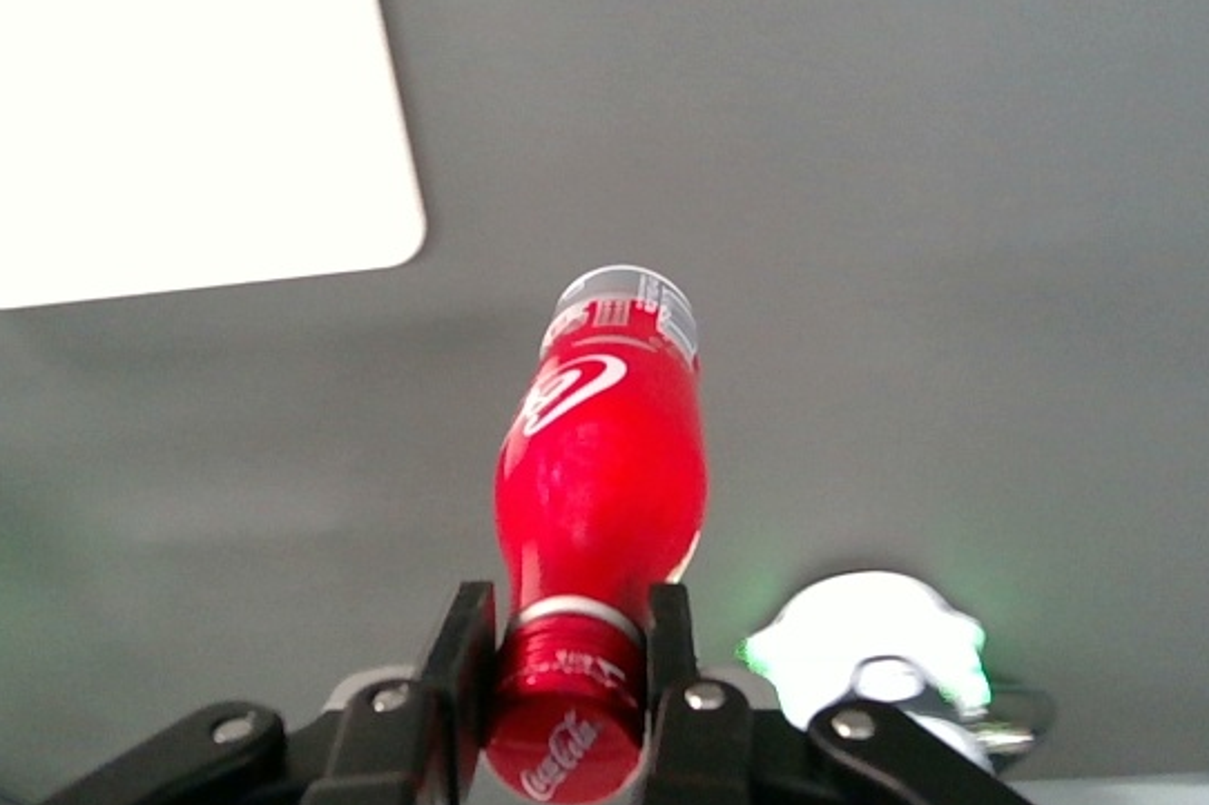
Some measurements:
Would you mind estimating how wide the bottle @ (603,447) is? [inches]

1.6 in, roughly.

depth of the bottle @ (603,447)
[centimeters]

Depth: 16.5 cm.

